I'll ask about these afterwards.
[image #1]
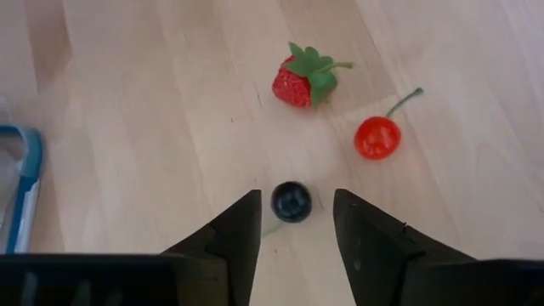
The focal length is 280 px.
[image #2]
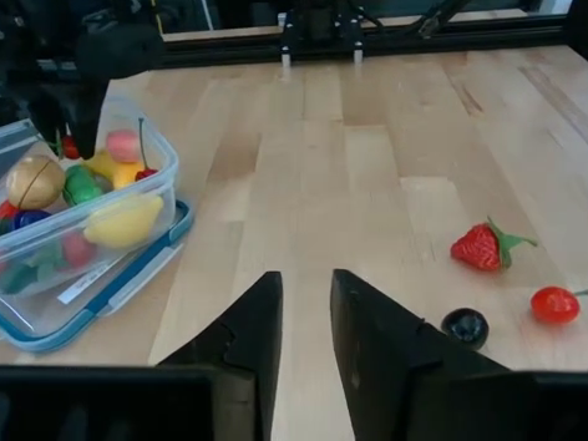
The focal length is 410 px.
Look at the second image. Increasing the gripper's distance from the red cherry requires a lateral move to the left.
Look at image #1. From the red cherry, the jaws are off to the left as seen in the photo.
